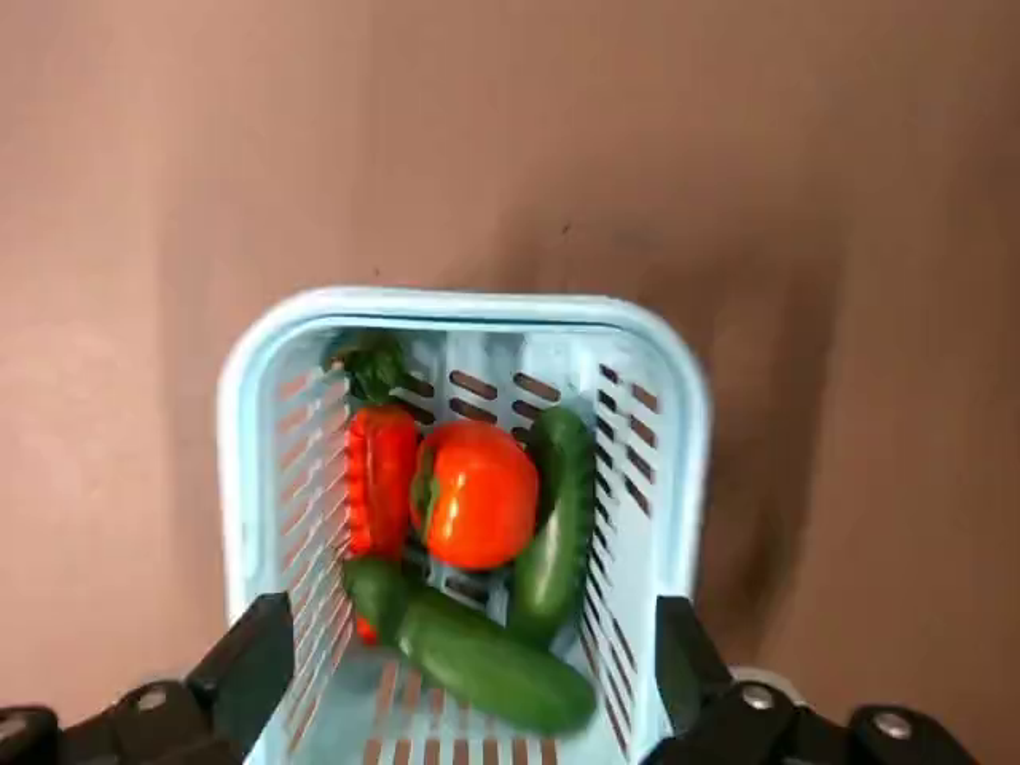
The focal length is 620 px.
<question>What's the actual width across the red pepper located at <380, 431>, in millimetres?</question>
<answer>Just about 38 mm.</answer>
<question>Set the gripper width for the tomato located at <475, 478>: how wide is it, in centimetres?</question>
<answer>7.2 cm, roughly.</answer>
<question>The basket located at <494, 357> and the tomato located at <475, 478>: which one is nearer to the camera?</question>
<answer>The closer one is the tomato.</answer>
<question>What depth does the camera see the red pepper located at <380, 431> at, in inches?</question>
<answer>It's roughly 14.5 in from the lens.</answer>
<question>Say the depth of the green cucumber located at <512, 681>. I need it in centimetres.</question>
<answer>Estimated at 35.1 cm.</answer>
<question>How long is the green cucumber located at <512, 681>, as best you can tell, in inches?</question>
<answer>I make the green cucumber located at <512, 681> about 6.4 in.</answer>
